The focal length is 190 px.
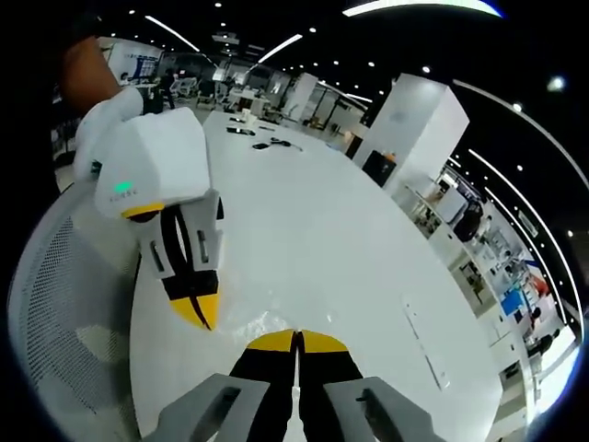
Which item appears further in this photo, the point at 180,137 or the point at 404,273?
the point at 404,273

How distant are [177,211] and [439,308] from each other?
2.536 ft

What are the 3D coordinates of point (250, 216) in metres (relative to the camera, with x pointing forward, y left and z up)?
(0.457, 0.107, 0.050)

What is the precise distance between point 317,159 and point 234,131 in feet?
1.70

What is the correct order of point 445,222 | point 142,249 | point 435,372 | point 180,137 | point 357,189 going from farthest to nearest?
point 445,222 → point 357,189 → point 435,372 → point 142,249 → point 180,137

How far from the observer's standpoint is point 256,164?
692mm

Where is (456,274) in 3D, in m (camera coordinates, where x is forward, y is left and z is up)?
(2.798, -3.147, -0.731)

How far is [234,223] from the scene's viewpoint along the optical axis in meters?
0.42

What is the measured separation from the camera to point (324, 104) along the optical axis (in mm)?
5385

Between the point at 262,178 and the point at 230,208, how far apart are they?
22.5 centimetres

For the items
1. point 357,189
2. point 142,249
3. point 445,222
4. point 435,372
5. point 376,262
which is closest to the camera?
point 142,249

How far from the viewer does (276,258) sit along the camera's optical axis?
39.7 cm

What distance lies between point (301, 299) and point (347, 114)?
22.385 feet

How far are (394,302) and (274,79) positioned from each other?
7012 mm

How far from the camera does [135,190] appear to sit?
0.07 metres

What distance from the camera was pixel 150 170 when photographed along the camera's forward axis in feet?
0.23

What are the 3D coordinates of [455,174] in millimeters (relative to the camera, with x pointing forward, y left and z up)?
(3833, -4439, 1756)

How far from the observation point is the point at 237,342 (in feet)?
0.80

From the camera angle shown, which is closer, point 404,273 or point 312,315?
point 312,315

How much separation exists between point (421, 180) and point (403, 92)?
4.918 feet

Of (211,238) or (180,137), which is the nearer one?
(180,137)

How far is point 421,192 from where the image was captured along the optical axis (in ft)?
6.95

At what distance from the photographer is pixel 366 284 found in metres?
0.46
